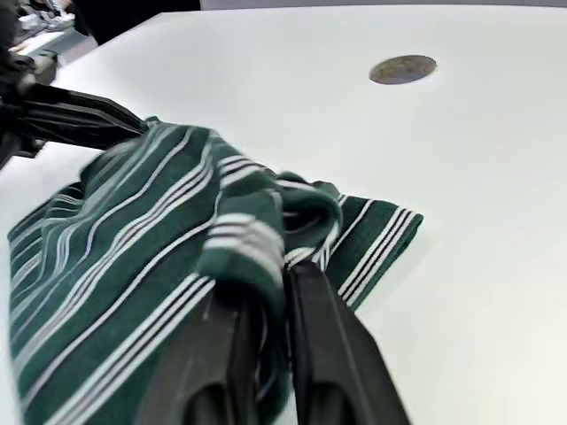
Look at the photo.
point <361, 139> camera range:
22 centimeters.
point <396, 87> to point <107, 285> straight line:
28 centimeters.
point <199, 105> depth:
33 centimeters.
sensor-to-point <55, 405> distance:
12 centimeters.
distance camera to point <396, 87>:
25 centimeters.
